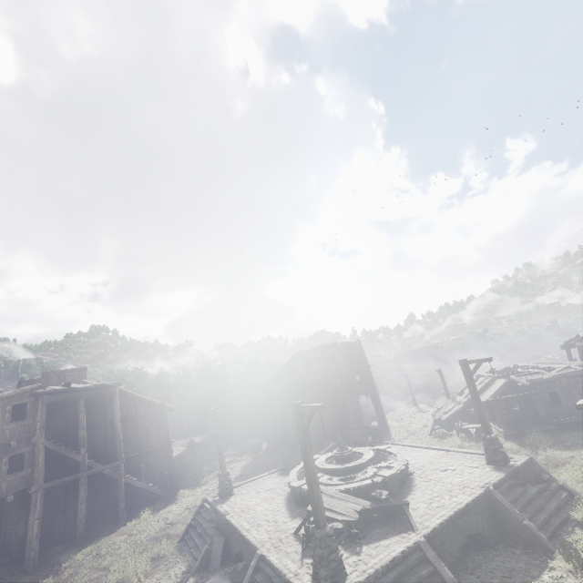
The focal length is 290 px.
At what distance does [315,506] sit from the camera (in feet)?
28.8

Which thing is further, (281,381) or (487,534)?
(281,381)

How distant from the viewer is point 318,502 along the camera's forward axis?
885 centimetres

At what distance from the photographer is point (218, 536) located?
13.7 metres

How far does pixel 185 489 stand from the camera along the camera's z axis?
930 inches

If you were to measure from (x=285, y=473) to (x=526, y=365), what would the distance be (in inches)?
1071

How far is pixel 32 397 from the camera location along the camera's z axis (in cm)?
1844

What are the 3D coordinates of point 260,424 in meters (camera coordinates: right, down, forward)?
(-4.36, 18.94, 41.66)

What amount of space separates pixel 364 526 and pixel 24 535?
2094cm

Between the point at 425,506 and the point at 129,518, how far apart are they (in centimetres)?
2030

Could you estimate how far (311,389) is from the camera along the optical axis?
31.5 metres

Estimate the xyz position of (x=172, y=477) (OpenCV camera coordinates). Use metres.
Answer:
(-10.35, 16.23, 25.39)

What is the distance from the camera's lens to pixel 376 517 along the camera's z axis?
421 inches

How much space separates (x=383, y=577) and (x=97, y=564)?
50.7 ft

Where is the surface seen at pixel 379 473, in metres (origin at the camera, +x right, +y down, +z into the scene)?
(3.94, 8.15, 13.08)

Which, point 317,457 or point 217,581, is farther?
point 317,457

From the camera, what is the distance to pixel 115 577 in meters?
13.1

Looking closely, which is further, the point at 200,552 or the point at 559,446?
the point at 559,446

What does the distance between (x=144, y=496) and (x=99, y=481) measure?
12.5 feet

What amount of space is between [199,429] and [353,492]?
50521mm

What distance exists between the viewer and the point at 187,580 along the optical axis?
12156 mm

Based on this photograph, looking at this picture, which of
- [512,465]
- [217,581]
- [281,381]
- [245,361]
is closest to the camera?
[217,581]

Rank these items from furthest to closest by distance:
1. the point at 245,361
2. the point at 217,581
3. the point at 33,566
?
the point at 245,361, the point at 33,566, the point at 217,581
